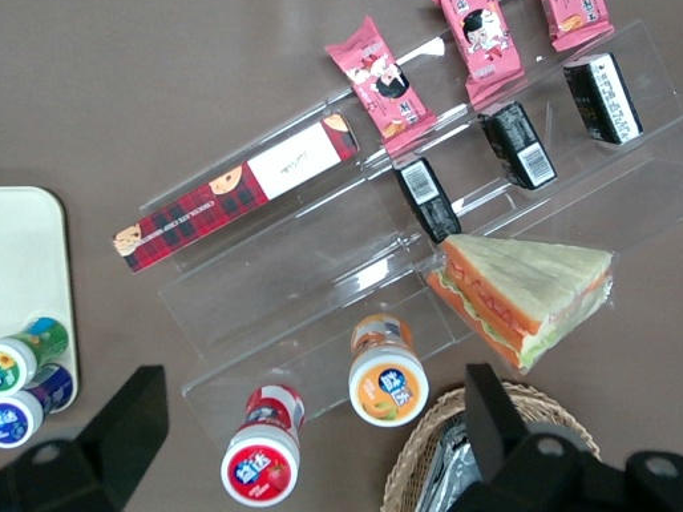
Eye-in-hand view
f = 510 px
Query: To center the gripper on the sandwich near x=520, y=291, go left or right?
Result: Right, no doubt.
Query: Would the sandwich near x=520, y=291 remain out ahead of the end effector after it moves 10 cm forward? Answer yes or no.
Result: Yes
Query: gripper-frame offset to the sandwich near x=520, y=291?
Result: Shift 12.1 cm right, 3.7 cm down and 18.6 cm forward.
